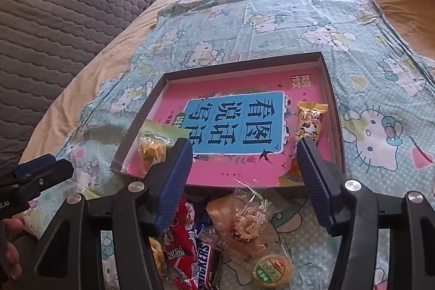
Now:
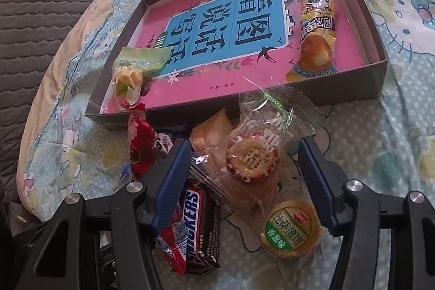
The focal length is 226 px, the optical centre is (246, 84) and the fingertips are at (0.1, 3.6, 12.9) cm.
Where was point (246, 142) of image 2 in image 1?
[247, 219]
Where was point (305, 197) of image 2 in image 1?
[282, 253]
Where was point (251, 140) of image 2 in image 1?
[250, 217]
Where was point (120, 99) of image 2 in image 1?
[145, 165]
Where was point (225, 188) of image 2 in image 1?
[229, 245]
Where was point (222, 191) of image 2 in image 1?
[226, 246]
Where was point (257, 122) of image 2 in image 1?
[252, 208]
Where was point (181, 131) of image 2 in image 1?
[199, 202]
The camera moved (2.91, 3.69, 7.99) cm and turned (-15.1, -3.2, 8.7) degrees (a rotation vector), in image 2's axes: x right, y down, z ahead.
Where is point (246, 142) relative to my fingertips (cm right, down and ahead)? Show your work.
Same point in image 1: (247, 219)
Lens distortion: too large to triangulate
Depth by eye ≈ 12.2 cm
Right of the camera = (x − centre x) × depth ÷ focal length = (246 − 246) × 12.2 ÷ 226 = 0.0 cm
Down from the camera = (y − centre y) × depth ÷ focal length = (142 − 84) × 12.2 ÷ 226 = 3.1 cm
Offset = (right, down, depth) − fingertips = (0.0, 3.1, 12.2) − (0.1, 3.6, 12.9) = (-0.1, -0.5, -0.7) cm
If I closed now, would that point be between the fingertips? yes
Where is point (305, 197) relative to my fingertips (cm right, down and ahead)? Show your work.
Same point in image 1: (282, 253)
Lens distortion: too large to triangulate
Depth by eye ≈ 12.5 cm
Right of the camera ≈ 3.7 cm
Down from the camera ≈ 7.1 cm
Offset = (right, down, depth) − fingertips = (3.7, 7.1, 12.5) − (0.1, 3.6, 12.9) = (3.6, 3.5, -0.4) cm
If I closed now, would that point be between the fingertips? no
